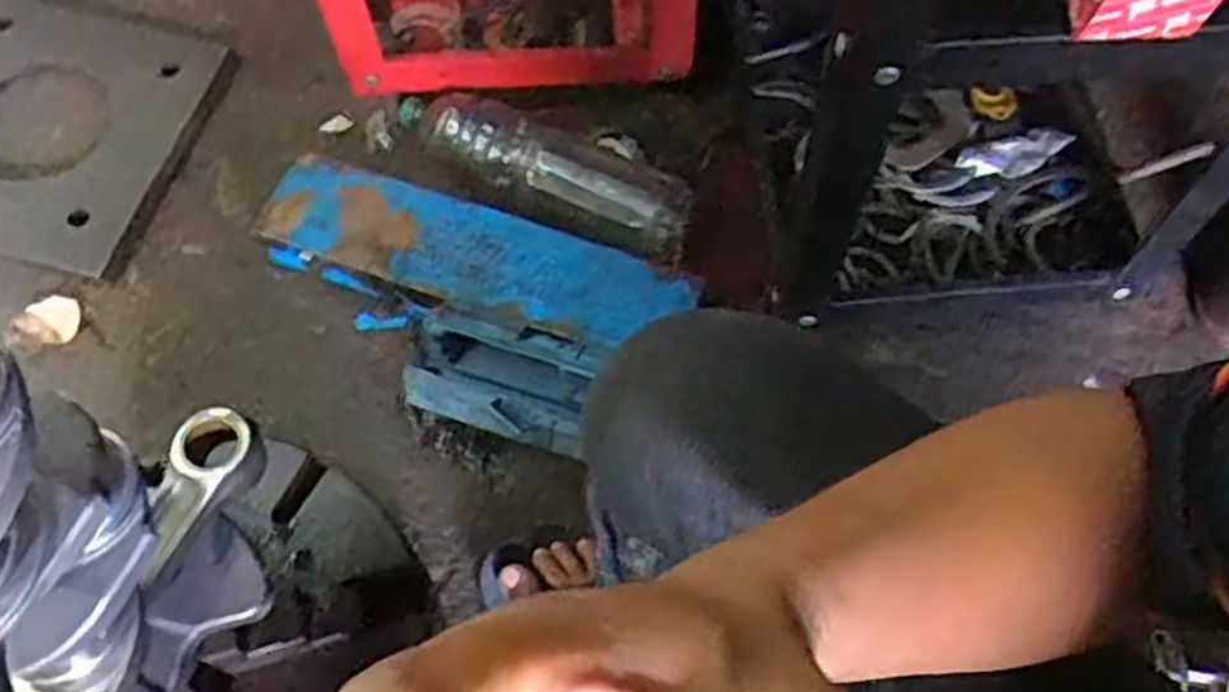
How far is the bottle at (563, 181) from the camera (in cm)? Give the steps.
Edge pixels: (406, 97), (685, 234)
Real size ≈ 30.2 cm
Size in pixels = √((685 - 406)² + (234 - 97)²) = 311 px
Focal length ≈ 1000 px
Depth = focal length × real size / size in pixels = 1000 × 30.2 / 311 = 97.1 cm
